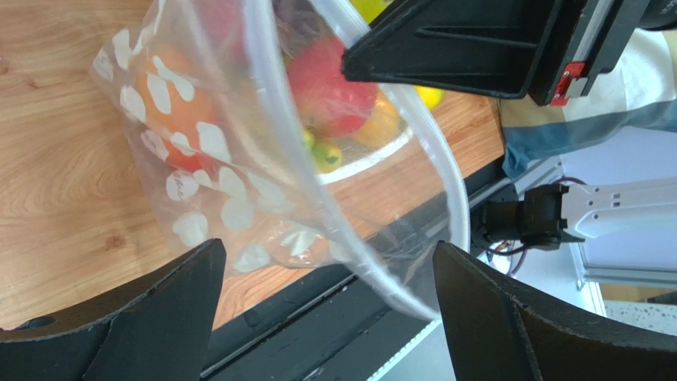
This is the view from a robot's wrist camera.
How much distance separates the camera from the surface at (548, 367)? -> 71 mm
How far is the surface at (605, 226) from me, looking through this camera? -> 482 mm
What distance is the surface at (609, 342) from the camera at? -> 61 mm
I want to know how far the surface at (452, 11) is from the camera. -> 165 mm
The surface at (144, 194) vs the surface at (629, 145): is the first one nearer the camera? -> yes
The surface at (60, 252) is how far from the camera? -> 310 mm
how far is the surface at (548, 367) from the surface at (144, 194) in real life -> 354 mm
